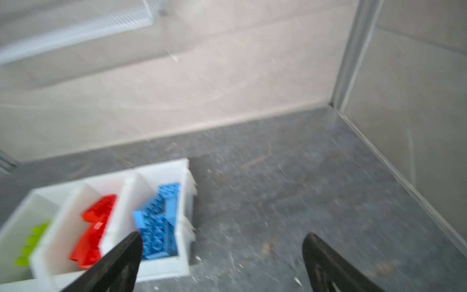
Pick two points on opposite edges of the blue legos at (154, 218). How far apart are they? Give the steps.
Physical size ≈ 11.1 cm
Edges: (153, 259), (156, 194)
Apparent size = sqrt((156 - 153)^2 + (259 - 194)^2) = 65 px
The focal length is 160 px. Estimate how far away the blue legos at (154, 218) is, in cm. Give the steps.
Distance from the camera = focal length * physical size / apparent size = 160 * 11.1 / 65 = 27.3 cm
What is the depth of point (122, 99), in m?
0.487
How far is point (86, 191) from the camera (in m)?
0.347
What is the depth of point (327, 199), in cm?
31.0
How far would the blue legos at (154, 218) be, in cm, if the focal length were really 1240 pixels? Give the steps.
Distance from the camera = focal length * physical size / apparent size = 1240 * 11.1 / 65 = 211.8 cm
